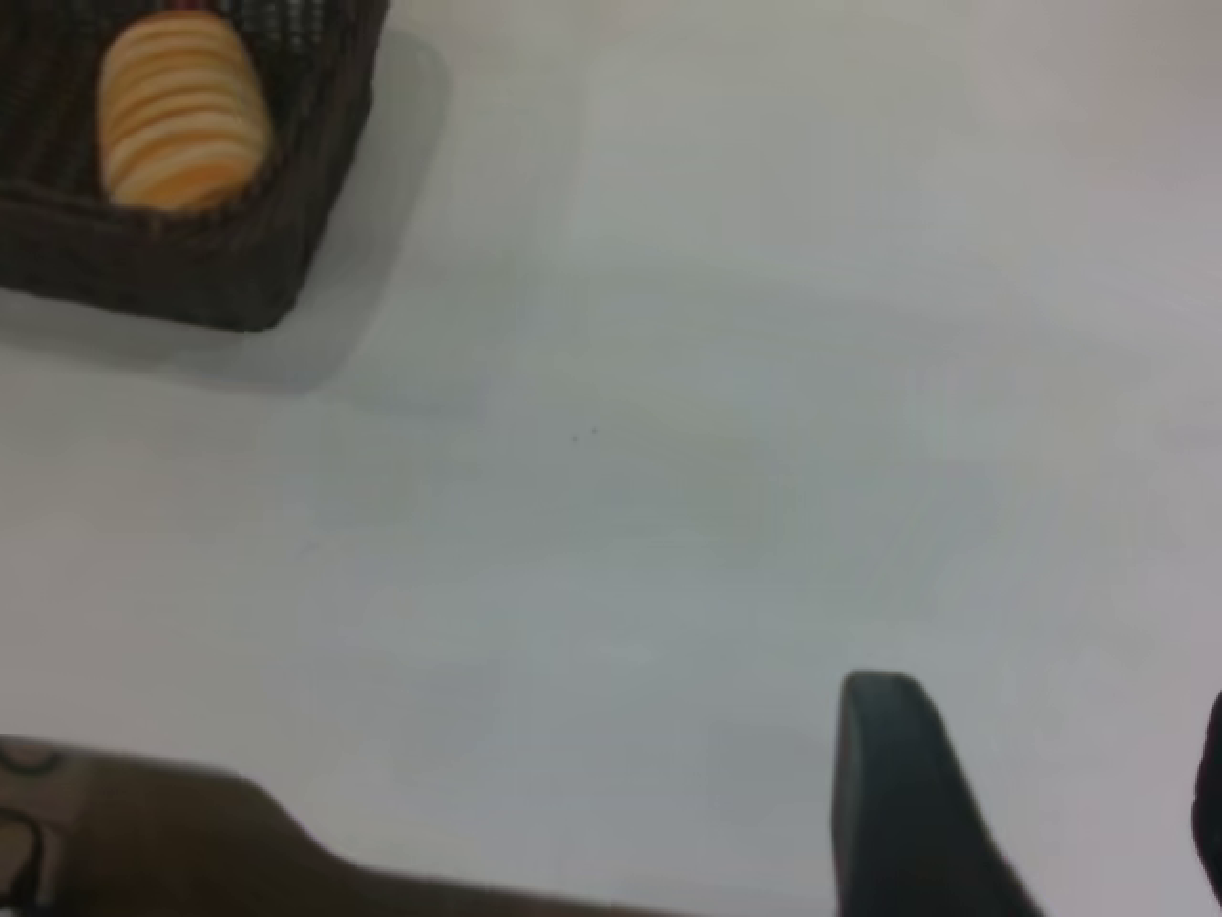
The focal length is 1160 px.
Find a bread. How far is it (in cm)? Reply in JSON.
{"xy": [178, 106], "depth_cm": 44.2}
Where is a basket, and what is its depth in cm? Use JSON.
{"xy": [210, 268], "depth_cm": 41.0}
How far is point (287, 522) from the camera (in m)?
0.454
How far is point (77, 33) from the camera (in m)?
0.534
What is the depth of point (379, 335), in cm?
49.0
